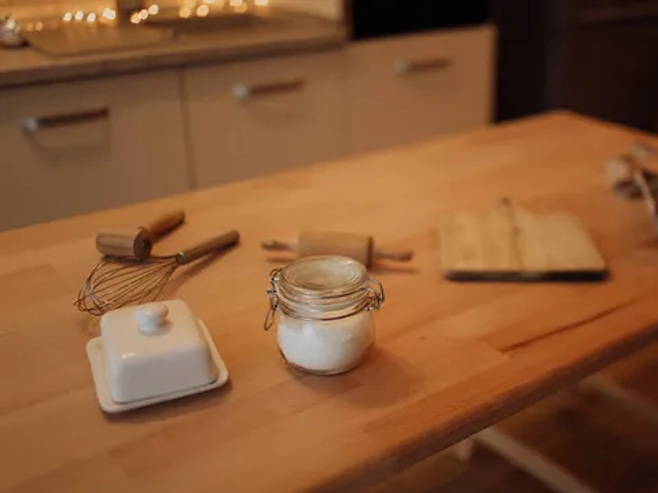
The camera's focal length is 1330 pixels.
the wooden rolling pin located at (x=338, y=246) measured length ... 0.19 m
width across the metal utensil located at (x=139, y=276) ... 0.06 m
the ceramic butter dish located at (x=153, y=356) width, estimated ... 0.14 m
